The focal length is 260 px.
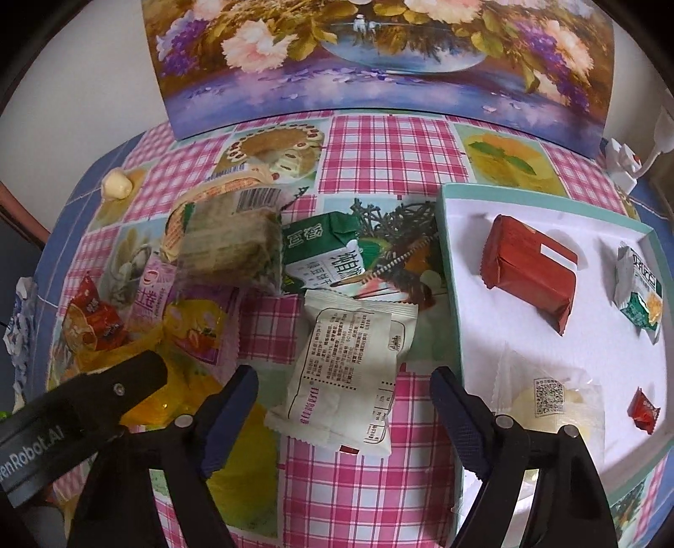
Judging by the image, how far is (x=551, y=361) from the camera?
12.1cm

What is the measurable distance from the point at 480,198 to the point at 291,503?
225 millimetres

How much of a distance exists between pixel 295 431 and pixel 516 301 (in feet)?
0.493

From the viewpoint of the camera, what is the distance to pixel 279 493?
0.380ft

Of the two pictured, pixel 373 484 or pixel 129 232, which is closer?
pixel 373 484

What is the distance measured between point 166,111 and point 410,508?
48.0cm

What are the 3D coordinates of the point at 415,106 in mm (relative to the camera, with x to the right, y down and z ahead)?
(80, -207, 216)

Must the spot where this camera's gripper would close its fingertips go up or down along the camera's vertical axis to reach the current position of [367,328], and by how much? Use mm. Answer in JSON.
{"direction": "up", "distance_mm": 21}

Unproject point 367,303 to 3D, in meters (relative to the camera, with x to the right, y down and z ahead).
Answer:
(0.015, 0.004, 0.152)

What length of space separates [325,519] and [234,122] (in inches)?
15.48

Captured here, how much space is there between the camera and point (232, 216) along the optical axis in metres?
0.113

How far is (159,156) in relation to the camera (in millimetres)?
261

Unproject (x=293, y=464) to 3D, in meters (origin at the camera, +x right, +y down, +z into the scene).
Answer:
(-0.027, 0.094, 0.122)

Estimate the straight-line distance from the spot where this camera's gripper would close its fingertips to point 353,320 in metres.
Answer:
0.026

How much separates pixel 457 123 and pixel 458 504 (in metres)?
0.319

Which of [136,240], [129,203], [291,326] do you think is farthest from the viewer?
[129,203]

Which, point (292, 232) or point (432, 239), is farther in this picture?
point (432, 239)

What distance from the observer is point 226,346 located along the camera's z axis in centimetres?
13.1

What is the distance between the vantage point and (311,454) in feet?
0.406

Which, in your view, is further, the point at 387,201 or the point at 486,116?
the point at 486,116

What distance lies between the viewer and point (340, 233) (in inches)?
4.73

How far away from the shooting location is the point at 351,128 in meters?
0.216

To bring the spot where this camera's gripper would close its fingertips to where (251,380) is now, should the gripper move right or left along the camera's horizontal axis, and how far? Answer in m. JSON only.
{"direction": "left", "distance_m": 0.040}

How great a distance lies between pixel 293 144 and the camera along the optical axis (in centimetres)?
21.7

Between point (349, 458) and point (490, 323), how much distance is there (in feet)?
0.367

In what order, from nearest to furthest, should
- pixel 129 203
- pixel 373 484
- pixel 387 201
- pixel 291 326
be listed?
pixel 373 484, pixel 291 326, pixel 387 201, pixel 129 203

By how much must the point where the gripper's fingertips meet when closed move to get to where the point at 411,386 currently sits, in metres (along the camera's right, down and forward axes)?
(0.037, 0.012, 0.003)
